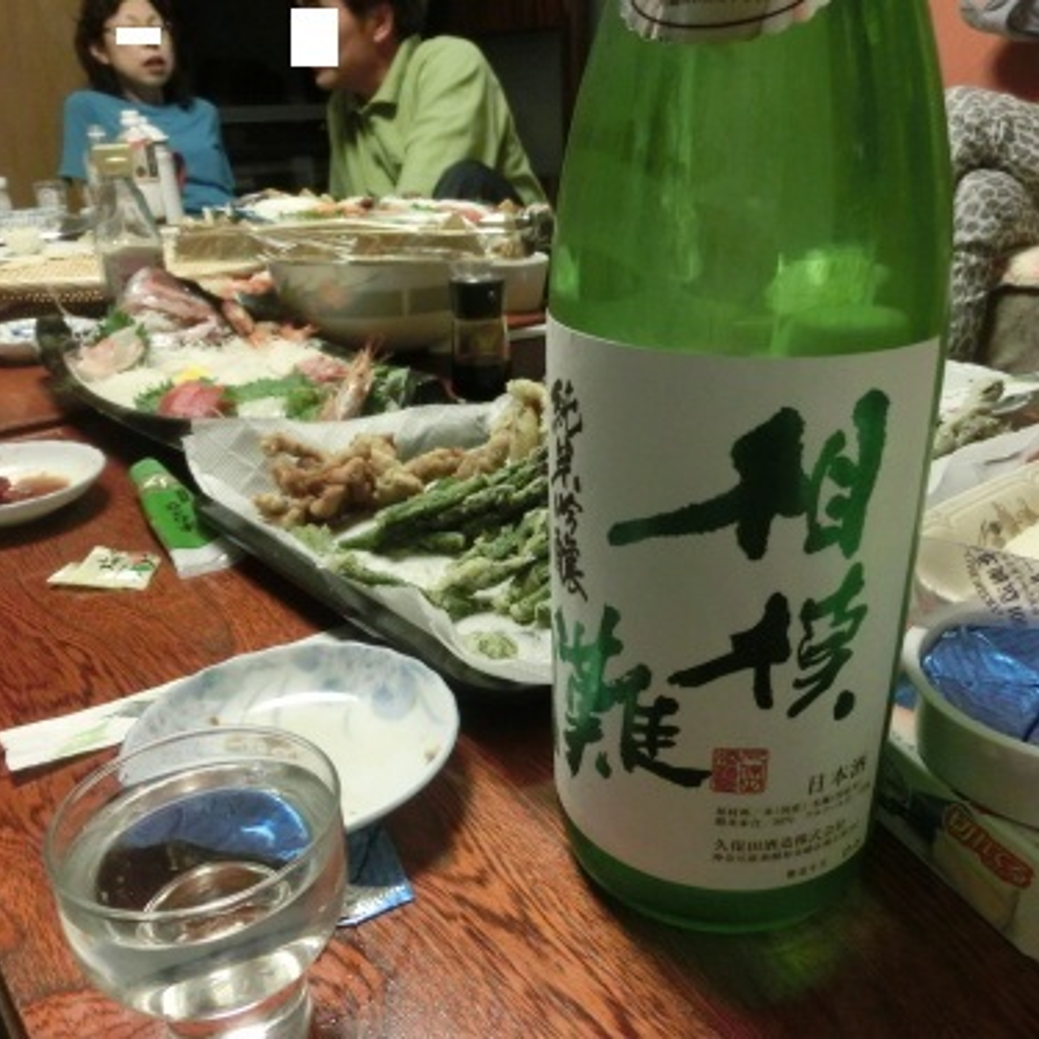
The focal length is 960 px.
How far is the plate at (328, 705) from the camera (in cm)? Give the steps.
Opposite edges: (174, 684), (439, 771)
Physical size ≈ 10.1 cm
Size in pixels = √((439 − 174)² + (771 − 684)²) = 279 px
Depth = focal length × physical size / size in pixels = 960 × 10.1 / 279 = 34.8 cm
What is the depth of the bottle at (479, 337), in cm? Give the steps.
Opposite edges: (479, 273), (480, 401)
Physical size ≈ 9.8 cm
Size in pixels = √((480 − 479)² + (401 − 273)²) = 128 px
Depth = focal length × physical size / size in pixels = 960 × 9.8 / 128 = 73.5 cm
